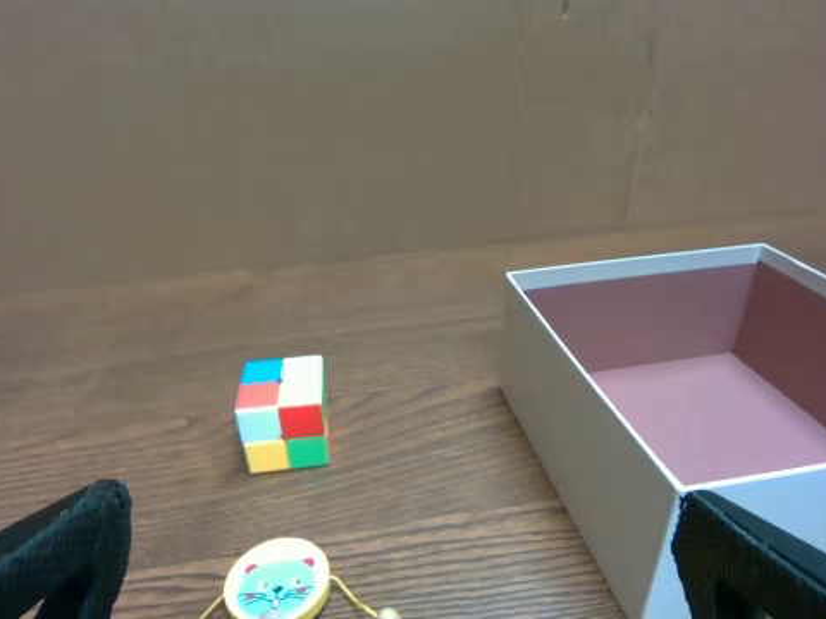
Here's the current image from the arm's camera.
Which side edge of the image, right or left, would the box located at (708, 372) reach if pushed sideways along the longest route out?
left
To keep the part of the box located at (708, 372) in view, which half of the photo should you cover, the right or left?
left
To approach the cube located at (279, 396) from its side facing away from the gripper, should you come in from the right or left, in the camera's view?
left
